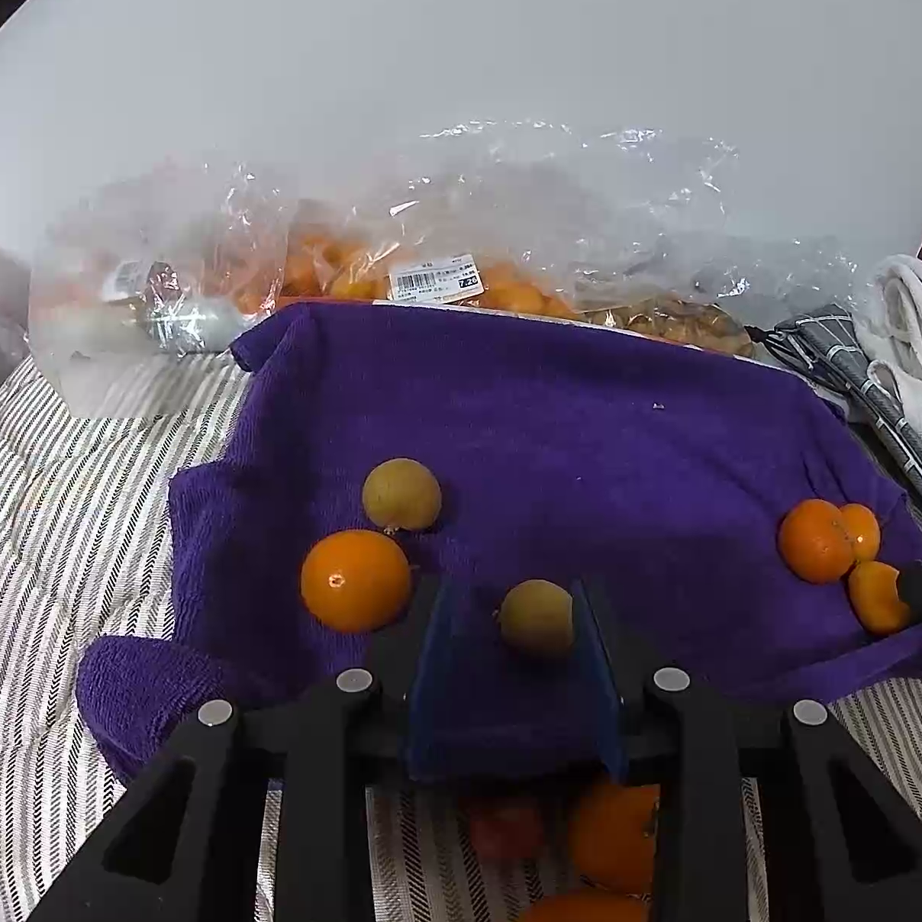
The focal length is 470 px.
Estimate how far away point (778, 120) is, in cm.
29.3
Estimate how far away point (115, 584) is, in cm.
12.3
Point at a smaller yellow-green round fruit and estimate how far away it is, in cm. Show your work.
Location: (402, 494)
Endpoints: (362, 494), (441, 494)
Size in the image = 441 - 362 = 79 px
Physical size ≈ 2.7 cm
Depth = focal length × physical size / size in the image = 470 × 2.7 / 79 = 16.1 cm
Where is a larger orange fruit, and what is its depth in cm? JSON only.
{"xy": [356, 581], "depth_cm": 12.2}
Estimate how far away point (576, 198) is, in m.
0.305
